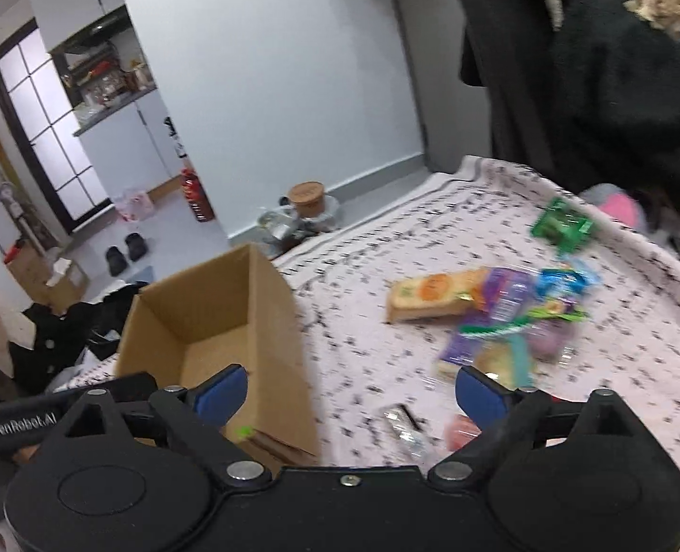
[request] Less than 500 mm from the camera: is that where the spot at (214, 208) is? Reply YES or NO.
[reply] NO
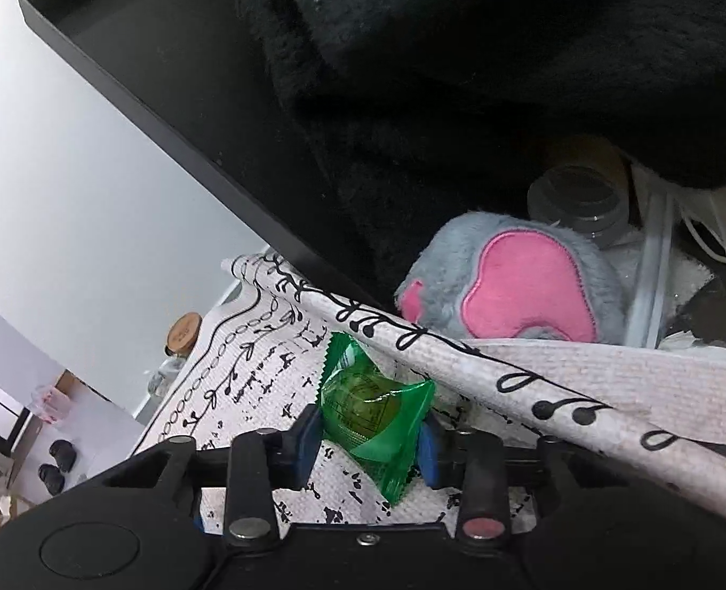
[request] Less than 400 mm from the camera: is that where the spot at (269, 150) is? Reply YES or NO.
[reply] YES
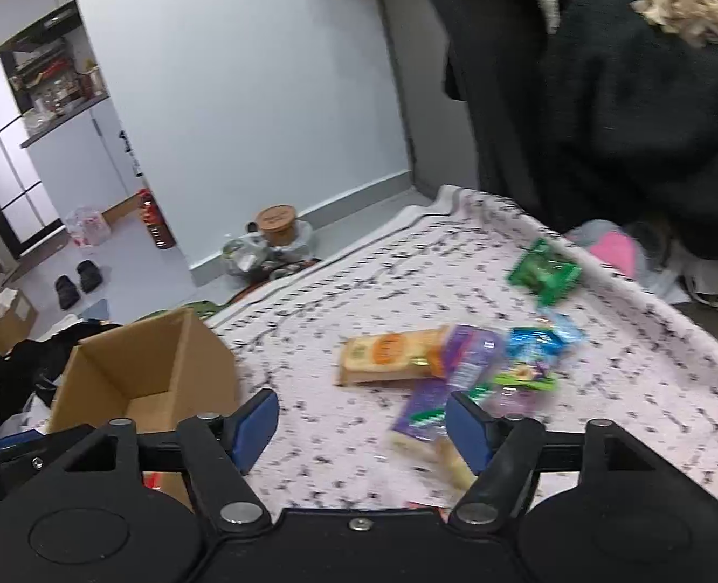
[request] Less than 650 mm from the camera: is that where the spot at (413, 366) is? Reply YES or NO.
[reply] YES
